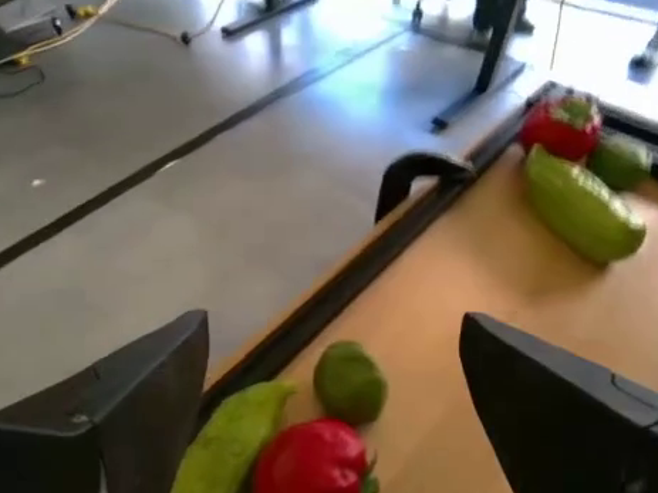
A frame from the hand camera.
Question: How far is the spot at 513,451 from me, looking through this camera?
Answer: 8.7 centimeters

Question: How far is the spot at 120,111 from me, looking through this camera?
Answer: 218.6 centimeters

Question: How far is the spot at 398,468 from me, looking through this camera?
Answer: 28.7 centimeters

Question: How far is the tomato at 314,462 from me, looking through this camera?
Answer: 22.8 centimeters

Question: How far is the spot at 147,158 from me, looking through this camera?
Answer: 192.8 centimeters

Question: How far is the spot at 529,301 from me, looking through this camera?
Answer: 37.6 centimeters

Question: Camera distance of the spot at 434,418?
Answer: 31.0 centimeters

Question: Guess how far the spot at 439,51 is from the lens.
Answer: 261.2 centimeters

